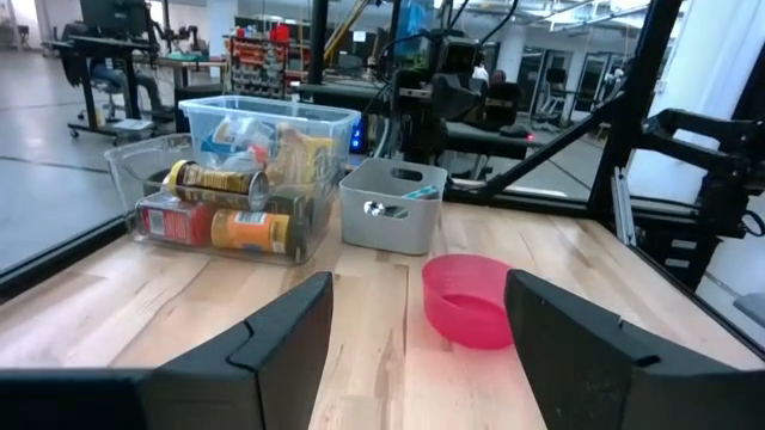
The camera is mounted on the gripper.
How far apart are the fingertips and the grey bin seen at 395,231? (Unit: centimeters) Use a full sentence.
The distance from the fingertips to the grey bin is 40.8 cm.
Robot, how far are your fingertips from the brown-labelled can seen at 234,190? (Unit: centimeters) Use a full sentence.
The gap between the jaw tips and the brown-labelled can seen at 234,190 is about 39.6 cm.
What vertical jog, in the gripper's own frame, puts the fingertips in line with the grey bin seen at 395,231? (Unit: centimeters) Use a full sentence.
The up/down move of the end effector in its own frame that lines it up with the grey bin seen at 395,231 is 13.7 cm down.
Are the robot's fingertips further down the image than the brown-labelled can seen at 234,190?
Yes.
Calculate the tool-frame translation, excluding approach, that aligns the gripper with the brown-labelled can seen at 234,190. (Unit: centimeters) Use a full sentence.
To line the gripper up with the brown-labelled can seen at 234,190 in its own frame, it should move 18.9 cm left and 6.8 cm down.
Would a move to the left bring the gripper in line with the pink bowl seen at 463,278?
No.
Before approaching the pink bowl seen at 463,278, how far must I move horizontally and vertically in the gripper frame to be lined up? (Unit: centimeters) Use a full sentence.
The alignment correction needed for the pink bowl seen at 463,278 in gripper coordinates is 7.6 cm right and 15.9 cm down.
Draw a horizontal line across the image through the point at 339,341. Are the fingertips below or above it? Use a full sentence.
The fingertips appear above the point at 339,341 in the image.
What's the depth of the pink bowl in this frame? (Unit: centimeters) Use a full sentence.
The pink bowl appears at a camera distance of 44.1 cm.
